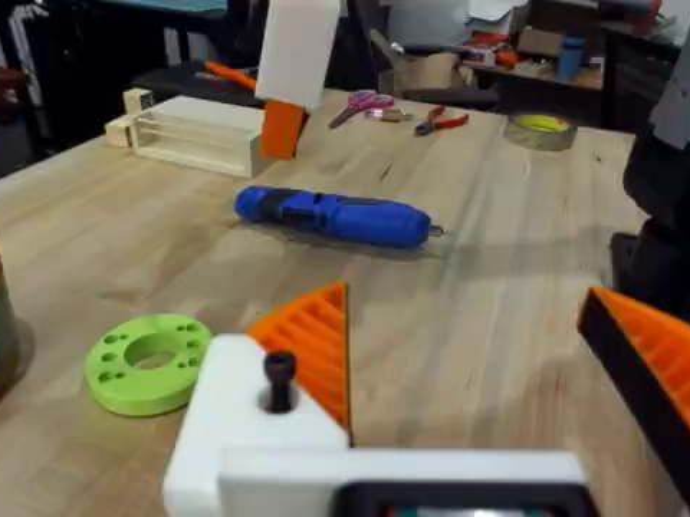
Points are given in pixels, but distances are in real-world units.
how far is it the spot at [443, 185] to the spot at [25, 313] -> Straight line: 47.8cm.
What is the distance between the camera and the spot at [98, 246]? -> Around 51.8cm.
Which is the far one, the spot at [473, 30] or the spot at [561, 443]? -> That's the spot at [473, 30].
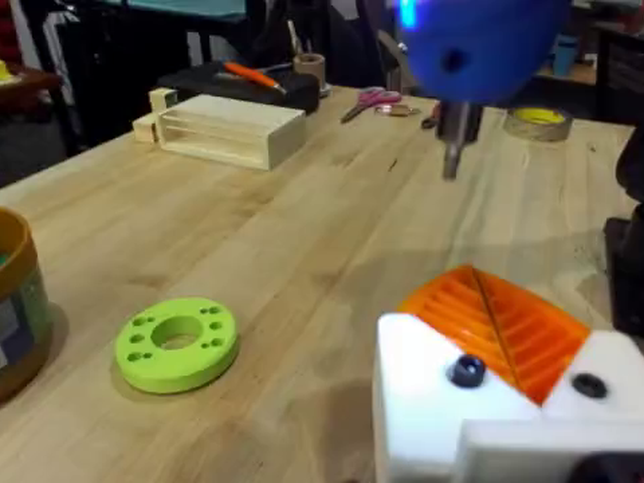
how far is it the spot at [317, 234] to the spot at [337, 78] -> Straight line: 141.3cm.
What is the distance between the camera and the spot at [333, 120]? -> Around 85.3cm.
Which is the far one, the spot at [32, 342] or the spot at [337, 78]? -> That's the spot at [337, 78].
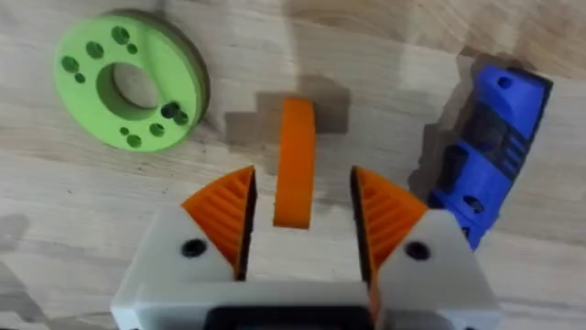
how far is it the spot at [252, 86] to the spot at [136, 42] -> Straight line: 7.3cm.
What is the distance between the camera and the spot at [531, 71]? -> Around 22.1cm.
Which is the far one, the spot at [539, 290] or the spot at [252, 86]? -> That's the spot at [539, 290].
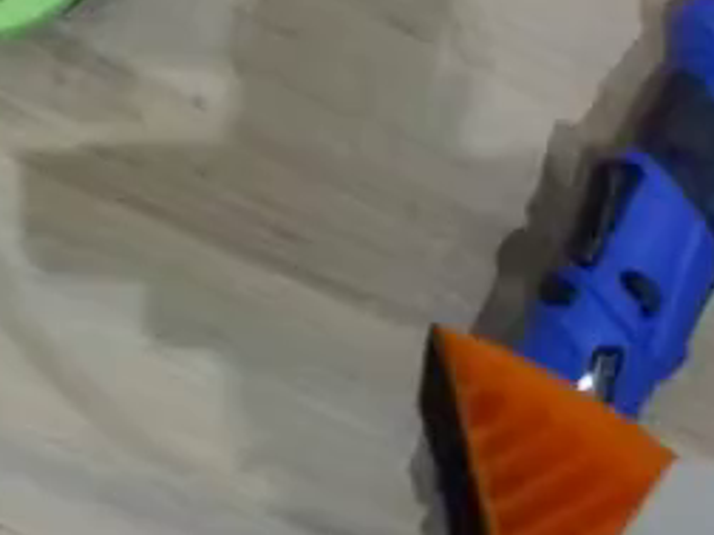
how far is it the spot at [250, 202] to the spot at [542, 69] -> Straight line: 10.4cm.
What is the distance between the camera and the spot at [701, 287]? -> Around 35.0cm.
